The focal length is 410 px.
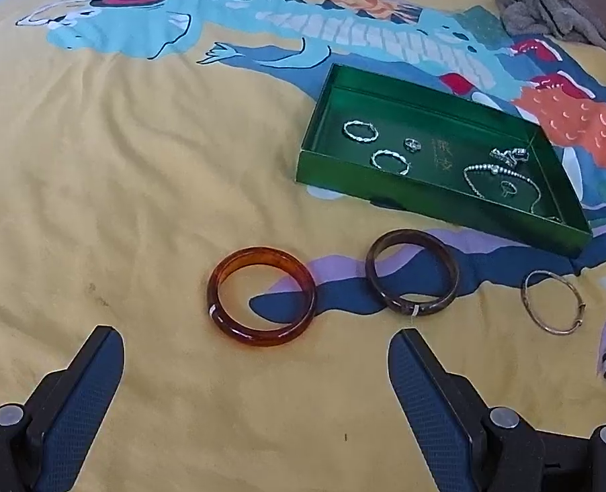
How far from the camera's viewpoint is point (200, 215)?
1.068 feet

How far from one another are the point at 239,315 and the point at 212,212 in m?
0.098

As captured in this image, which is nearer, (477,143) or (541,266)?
(541,266)

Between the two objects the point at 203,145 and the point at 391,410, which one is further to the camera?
the point at 203,145

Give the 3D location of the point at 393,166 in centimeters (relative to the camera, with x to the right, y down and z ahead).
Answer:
(9.2, -7.9, 40.6)

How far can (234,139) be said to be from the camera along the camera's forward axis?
0.398 metres

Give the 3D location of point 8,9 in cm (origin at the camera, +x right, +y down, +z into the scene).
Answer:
(-75.6, -61.6, 74.3)

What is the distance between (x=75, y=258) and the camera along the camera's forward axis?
27.1 centimetres

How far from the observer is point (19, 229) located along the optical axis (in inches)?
10.84

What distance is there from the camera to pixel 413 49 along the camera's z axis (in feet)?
2.204

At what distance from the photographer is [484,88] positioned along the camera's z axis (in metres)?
0.595

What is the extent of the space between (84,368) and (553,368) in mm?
317

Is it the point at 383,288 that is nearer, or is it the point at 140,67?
the point at 383,288

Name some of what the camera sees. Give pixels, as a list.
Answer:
- darker brown bangle (412, 273)
- amber bangle (262, 297)

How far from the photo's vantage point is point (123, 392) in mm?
217

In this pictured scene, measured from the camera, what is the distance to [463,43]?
78.1 centimetres

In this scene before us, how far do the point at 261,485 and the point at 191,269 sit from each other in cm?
15.8

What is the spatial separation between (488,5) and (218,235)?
1.144 meters
